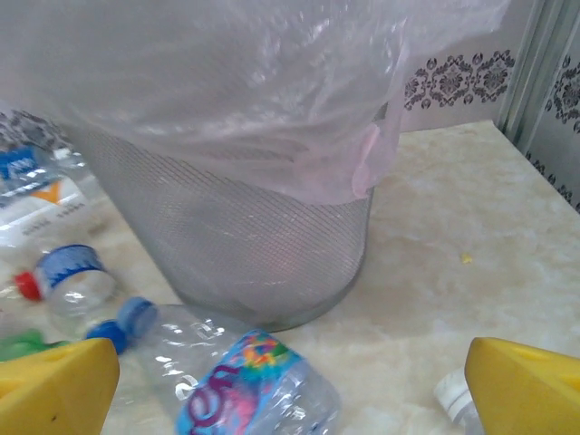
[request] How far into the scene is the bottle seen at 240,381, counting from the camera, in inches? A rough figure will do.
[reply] About 9 in
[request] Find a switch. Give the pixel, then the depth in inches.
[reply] This photo doesn't show any switch.
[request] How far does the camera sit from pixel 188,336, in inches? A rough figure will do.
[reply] About 11 in
